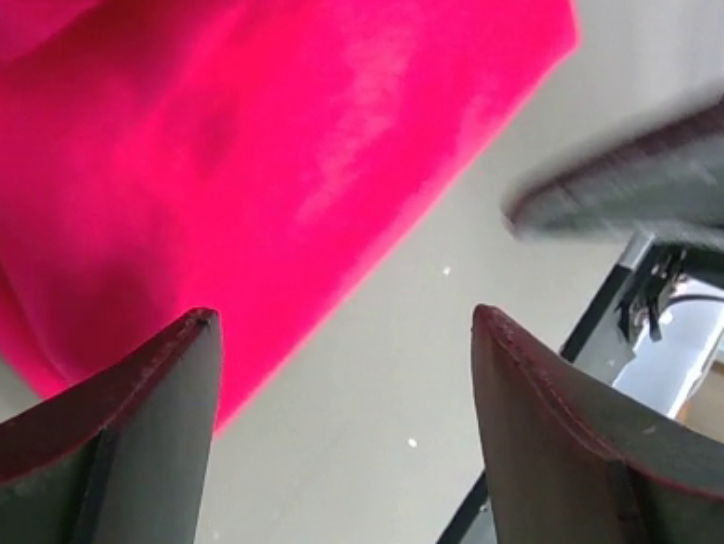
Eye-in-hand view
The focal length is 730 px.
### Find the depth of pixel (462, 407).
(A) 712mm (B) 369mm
(B) 369mm

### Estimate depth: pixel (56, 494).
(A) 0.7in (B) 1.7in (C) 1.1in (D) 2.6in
(D) 2.6in

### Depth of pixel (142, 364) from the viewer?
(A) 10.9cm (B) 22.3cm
(A) 10.9cm

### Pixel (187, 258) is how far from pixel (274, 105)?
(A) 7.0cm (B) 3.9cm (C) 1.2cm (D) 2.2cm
(B) 3.9cm

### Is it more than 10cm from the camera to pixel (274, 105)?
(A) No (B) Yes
(B) Yes

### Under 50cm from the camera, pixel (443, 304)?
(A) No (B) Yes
(B) Yes

